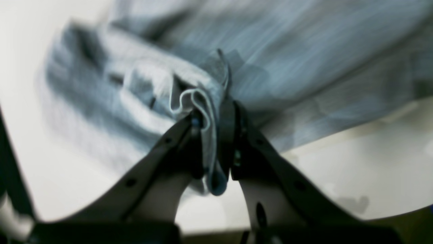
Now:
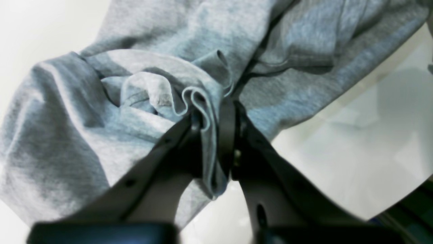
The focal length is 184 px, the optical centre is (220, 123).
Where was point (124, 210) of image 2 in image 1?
on the gripper
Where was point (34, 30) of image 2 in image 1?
out of view
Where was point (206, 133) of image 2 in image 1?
moved
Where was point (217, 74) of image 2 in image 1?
moved
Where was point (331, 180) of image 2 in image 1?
out of view
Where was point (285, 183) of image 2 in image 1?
on the gripper
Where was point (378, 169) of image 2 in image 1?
out of view
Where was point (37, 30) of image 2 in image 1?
out of view
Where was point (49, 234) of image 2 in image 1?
on the gripper
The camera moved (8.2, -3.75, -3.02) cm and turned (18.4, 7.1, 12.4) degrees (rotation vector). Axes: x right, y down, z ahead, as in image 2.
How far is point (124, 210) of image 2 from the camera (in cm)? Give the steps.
In image 1: it moves with the camera, so can't triangulate
Depth ≈ 5.1 cm
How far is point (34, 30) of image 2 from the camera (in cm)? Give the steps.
In image 1: out of view, so can't triangulate
Depth ≈ 19.1 cm
